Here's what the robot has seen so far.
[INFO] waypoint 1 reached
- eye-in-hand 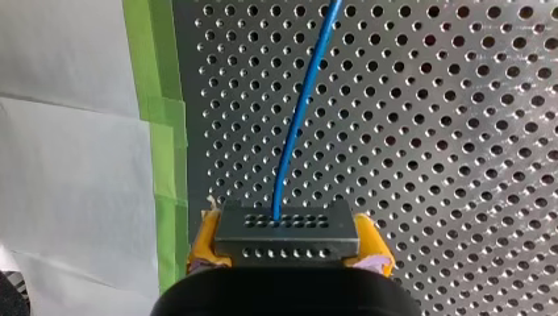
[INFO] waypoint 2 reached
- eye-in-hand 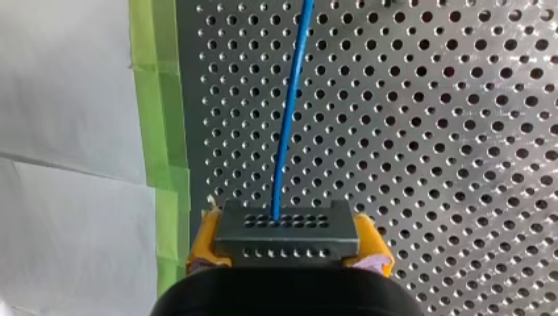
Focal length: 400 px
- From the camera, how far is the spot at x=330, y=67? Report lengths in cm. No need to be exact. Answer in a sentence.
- It's roughly 33cm from the lens.
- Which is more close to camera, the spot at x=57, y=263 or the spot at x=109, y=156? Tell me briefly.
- Closer: the spot at x=109, y=156
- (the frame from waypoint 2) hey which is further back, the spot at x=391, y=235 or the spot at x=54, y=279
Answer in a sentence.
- The spot at x=54, y=279 is the more distant one.
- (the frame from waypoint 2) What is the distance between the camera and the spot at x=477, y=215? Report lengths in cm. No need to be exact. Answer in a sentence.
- I'd estimate 33cm.
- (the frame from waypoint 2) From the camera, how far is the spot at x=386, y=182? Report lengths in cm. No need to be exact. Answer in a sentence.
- I'd estimate 35cm.
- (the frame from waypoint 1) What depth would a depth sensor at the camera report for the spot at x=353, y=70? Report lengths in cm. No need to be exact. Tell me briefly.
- Depth: 32cm.
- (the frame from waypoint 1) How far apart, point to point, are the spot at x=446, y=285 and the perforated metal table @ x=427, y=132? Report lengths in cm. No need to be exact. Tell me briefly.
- About 15cm apart.
